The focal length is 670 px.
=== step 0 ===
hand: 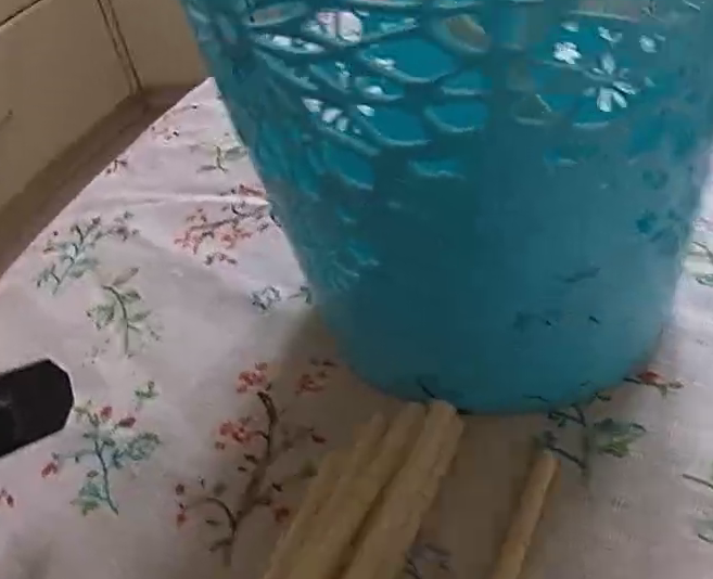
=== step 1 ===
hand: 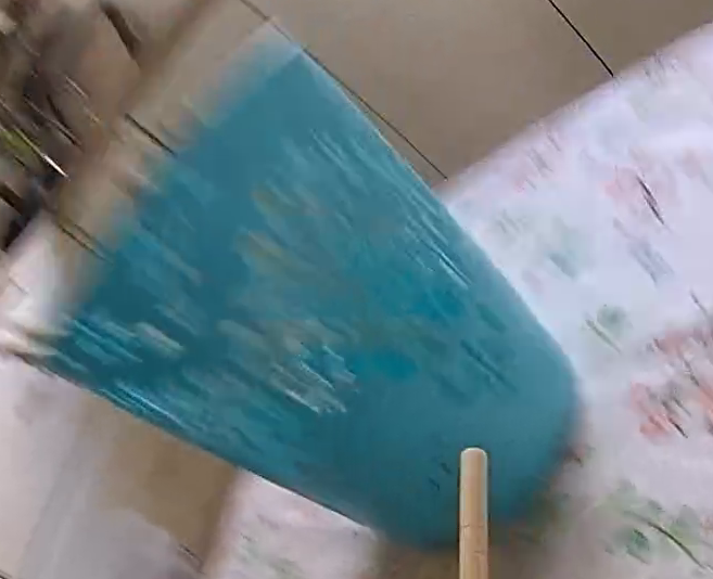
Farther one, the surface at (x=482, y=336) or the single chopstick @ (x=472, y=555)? the surface at (x=482, y=336)
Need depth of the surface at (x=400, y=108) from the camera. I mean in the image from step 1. 119 cm
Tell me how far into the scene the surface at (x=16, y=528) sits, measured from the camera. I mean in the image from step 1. 114 cm
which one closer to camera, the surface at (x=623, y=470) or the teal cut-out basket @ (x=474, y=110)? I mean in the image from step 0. the teal cut-out basket @ (x=474, y=110)
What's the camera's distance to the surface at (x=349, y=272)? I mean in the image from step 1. 18 cm
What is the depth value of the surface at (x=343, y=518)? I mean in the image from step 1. 30 cm
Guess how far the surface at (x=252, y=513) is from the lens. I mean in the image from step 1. 38 cm
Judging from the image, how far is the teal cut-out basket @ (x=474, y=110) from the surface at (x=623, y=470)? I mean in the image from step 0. 9 cm
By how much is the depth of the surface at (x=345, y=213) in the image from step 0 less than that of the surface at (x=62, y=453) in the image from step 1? 116 cm
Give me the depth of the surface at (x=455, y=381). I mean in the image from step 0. 15 cm
